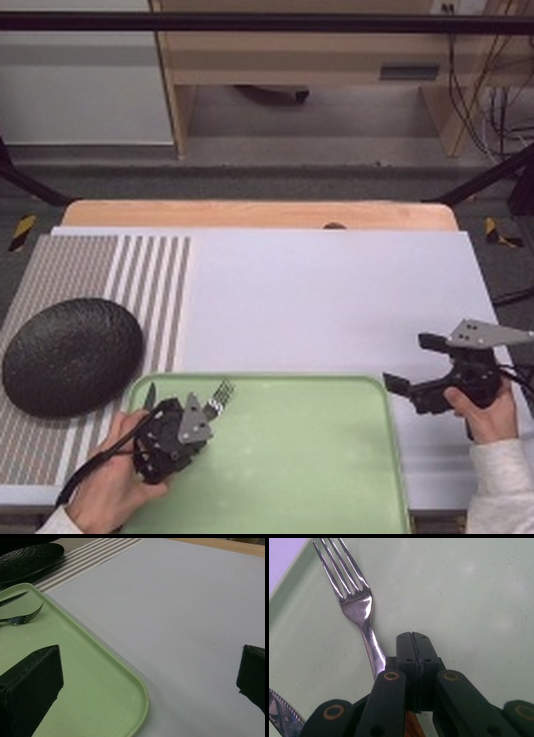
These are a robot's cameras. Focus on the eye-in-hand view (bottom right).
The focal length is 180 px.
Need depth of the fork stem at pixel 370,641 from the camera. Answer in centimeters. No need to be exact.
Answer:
Approximately 12 centimeters.
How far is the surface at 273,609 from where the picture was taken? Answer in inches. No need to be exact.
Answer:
Approximately 5 inches.
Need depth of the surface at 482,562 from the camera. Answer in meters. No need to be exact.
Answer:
Roughly 0.12 meters.
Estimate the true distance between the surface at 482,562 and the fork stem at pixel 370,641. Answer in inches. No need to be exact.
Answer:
4 inches
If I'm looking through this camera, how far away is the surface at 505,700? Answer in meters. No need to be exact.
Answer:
The surface at 505,700 sits about 0.10 meters away.
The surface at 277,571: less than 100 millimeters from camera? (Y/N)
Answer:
N
